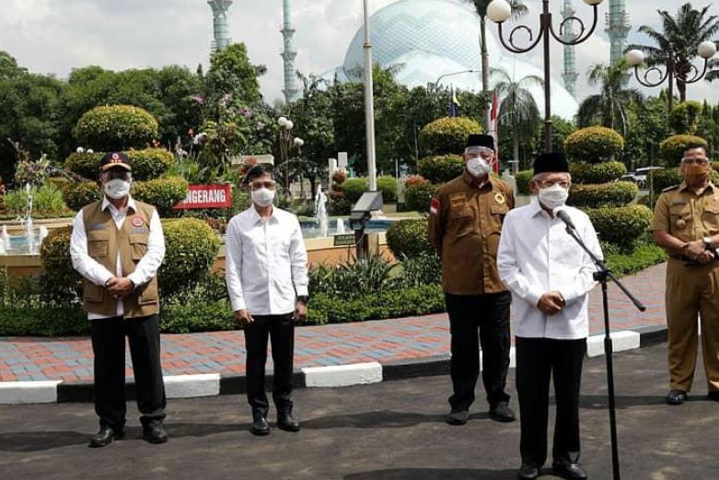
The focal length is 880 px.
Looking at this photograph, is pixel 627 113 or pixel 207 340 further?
pixel 627 113

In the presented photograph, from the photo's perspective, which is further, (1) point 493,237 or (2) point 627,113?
(2) point 627,113

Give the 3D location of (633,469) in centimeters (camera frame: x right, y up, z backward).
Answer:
(141, -118, -463)

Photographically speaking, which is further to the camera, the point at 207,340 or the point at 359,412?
the point at 207,340

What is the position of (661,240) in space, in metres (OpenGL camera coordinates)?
(2.12, 0.00, -6.33)

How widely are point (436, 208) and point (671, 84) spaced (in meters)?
17.1

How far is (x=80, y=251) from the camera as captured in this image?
18.1 ft

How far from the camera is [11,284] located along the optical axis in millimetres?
10087

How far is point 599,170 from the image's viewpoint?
1456cm

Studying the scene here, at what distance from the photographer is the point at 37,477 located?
4.69 m

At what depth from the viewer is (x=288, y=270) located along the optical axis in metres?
5.78

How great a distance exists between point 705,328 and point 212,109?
42.5m

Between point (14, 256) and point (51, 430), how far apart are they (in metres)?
6.37

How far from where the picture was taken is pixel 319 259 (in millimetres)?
13738

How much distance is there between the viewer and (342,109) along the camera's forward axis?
52132 millimetres

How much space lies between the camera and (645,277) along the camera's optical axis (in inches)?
511

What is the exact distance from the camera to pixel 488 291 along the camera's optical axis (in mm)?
5727

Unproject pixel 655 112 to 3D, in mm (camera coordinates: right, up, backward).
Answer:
(20765, 8924, -63021)

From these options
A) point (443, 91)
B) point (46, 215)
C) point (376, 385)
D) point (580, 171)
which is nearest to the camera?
point (376, 385)

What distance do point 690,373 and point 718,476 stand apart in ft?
5.60

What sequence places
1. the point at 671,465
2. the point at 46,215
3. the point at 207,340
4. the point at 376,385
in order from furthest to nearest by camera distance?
the point at 46,215, the point at 207,340, the point at 376,385, the point at 671,465

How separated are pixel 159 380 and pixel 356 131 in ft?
157

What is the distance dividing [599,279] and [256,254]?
2.42 meters
